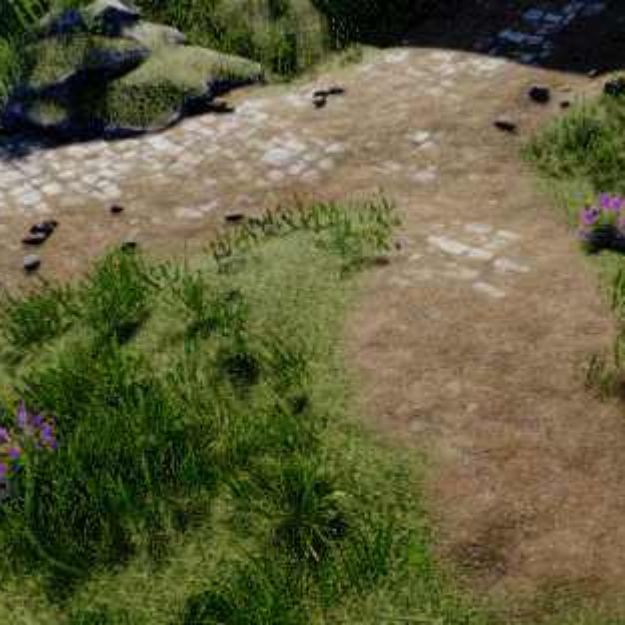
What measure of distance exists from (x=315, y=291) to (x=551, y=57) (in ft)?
22.7

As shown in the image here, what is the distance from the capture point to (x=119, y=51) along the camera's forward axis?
37.6 ft

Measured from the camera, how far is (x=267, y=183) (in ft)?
30.0

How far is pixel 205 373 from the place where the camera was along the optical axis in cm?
544

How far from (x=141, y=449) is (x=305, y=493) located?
1.38 meters

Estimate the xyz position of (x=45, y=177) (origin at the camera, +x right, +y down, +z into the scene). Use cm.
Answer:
(-381, -192, 992)

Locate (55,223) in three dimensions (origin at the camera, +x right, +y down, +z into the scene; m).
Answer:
(-3.30, -1.13, 8.86)

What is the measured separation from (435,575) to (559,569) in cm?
73

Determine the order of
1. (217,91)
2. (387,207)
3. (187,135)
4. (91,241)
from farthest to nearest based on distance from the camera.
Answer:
(217,91) > (187,135) > (91,241) > (387,207)

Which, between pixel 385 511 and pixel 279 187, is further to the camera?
pixel 279 187

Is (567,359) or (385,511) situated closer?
(385,511)

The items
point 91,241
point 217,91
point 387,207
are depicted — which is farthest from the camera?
point 217,91

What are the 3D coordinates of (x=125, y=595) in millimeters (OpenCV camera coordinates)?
(-1084, 1681, 3808)

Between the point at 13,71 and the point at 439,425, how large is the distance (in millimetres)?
9558

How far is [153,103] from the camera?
11018 millimetres

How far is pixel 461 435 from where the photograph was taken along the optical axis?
4328 millimetres

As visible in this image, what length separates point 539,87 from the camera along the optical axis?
31.8ft

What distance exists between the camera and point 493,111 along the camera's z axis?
31.5ft

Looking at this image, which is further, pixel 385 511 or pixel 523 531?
pixel 385 511

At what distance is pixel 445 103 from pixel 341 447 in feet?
23.4

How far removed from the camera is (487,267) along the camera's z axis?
6.27m

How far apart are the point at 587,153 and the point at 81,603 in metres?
7.87

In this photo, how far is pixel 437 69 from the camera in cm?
1089
